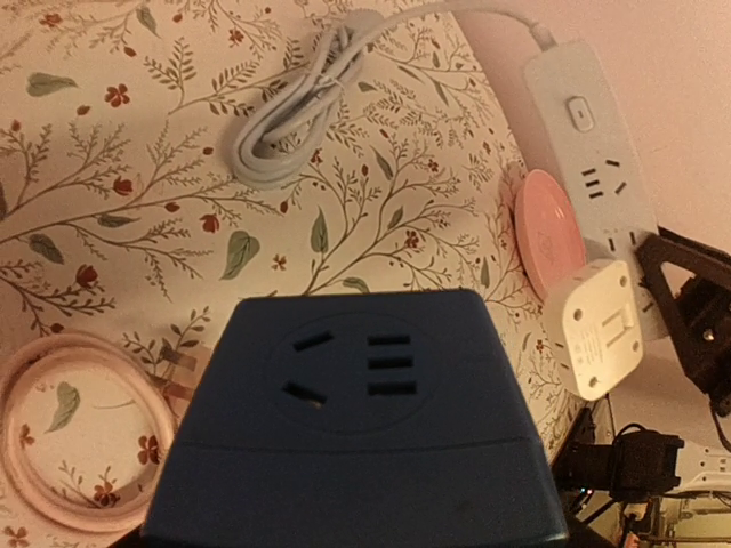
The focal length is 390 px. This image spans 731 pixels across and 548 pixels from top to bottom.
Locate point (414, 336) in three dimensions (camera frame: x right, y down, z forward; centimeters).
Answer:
(1.0, 1.3, 7.3)

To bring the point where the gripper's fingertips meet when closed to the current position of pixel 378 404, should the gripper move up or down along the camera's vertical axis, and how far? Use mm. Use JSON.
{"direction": "up", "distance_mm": 30}

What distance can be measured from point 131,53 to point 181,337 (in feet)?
0.60

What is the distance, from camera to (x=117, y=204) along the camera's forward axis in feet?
0.59

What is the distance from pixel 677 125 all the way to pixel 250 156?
537 mm

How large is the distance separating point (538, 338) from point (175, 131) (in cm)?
42.6

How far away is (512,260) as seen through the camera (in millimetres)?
421

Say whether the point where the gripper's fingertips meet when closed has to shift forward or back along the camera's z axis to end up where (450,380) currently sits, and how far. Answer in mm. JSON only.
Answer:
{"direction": "back", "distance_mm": 31}

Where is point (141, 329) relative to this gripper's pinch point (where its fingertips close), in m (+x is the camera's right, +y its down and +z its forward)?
(-0.113, -0.021, 0.082)

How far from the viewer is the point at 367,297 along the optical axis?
84mm

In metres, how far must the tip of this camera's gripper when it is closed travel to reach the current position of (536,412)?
0.38

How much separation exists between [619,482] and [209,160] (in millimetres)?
517

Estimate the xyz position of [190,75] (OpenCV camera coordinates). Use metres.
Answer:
(-0.113, -0.127, 0.219)

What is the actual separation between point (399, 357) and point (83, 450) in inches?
6.90

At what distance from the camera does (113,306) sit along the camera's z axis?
169 mm

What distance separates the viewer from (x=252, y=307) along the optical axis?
0.08 meters

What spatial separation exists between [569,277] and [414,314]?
0.13 metres

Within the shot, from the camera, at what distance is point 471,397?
5.9 cm

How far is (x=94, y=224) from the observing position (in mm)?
169

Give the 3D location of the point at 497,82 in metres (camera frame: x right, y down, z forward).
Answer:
(0.216, -0.296, 0.548)

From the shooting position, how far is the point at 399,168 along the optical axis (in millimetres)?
329

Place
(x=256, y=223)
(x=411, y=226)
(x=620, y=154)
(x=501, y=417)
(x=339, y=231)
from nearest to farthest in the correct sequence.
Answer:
1. (x=501, y=417)
2. (x=620, y=154)
3. (x=256, y=223)
4. (x=339, y=231)
5. (x=411, y=226)

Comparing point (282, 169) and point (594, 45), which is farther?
point (594, 45)

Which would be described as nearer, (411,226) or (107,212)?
(107,212)

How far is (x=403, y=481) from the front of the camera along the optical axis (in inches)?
1.86

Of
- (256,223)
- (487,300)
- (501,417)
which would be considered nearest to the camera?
(501,417)

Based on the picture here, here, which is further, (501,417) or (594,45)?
(594,45)
